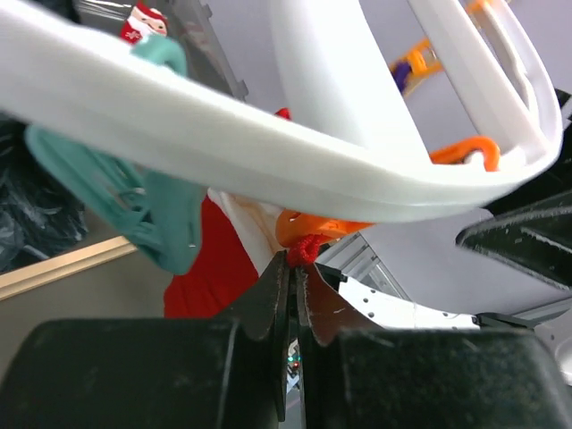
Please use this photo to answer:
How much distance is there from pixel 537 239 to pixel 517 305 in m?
0.47

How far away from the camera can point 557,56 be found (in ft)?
1.51

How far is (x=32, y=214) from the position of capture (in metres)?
0.42

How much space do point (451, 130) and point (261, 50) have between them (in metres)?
0.43

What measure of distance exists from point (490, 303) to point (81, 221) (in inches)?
26.44

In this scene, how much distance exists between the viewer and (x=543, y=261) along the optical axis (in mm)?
214

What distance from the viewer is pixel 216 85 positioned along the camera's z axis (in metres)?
0.73

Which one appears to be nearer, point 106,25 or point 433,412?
point 433,412

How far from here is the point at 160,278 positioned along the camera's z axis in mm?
485

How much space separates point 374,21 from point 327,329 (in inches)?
23.76

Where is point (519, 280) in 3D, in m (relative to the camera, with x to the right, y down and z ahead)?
(0.382, 0.109, 0.576)

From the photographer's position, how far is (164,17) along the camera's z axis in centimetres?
74.8

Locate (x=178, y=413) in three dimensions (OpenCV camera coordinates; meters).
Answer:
(-0.010, 0.017, 0.030)

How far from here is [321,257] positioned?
25.95 inches

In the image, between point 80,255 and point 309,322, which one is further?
point 80,255

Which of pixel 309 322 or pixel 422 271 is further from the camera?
pixel 422 271

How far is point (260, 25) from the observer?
720 mm
